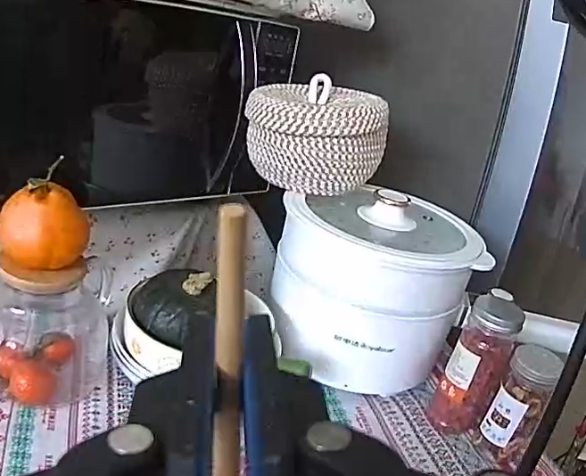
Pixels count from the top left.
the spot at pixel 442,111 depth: 78.1 centimetres
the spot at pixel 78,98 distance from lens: 52.5 centimetres
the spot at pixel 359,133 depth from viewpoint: 57.7 centimetres
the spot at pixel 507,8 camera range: 68.2 centimetres
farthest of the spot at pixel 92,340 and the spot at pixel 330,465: the spot at pixel 92,340
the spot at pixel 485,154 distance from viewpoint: 74.6 centimetres
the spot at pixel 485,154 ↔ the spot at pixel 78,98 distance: 54.6 centimetres
